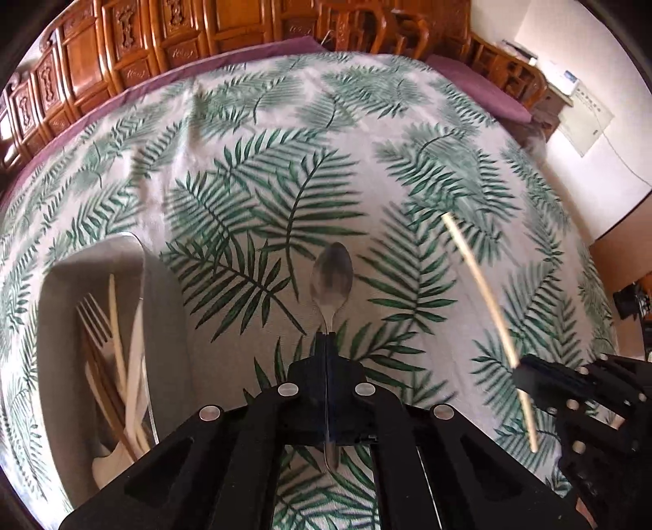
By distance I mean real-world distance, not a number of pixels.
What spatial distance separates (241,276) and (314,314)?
56mm

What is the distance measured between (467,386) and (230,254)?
0.194 metres

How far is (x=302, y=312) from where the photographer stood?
0.517 ft

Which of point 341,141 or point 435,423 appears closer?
point 435,423

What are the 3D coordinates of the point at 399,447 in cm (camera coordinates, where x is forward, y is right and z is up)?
(5.2, 1.9, -4.4)

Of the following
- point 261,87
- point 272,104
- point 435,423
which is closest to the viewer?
point 435,423

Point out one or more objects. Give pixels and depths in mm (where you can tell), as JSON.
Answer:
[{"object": "grey plastic holder", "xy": [53, 285]}, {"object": "spoon", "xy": [331, 277], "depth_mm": 158}]

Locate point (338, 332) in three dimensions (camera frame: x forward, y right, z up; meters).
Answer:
(0.155, 0.008, -0.034)

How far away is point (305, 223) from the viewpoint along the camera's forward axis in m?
0.184

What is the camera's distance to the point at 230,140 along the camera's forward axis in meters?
0.220

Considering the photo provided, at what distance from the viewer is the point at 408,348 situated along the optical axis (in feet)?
0.502

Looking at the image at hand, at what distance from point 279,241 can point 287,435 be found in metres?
0.133

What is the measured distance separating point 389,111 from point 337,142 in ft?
0.363

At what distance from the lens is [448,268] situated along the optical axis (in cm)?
17.8

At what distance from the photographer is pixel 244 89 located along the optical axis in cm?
26.9

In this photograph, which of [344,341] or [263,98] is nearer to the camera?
[344,341]

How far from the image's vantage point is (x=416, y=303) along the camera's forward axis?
165mm

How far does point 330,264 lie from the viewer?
0.531 feet
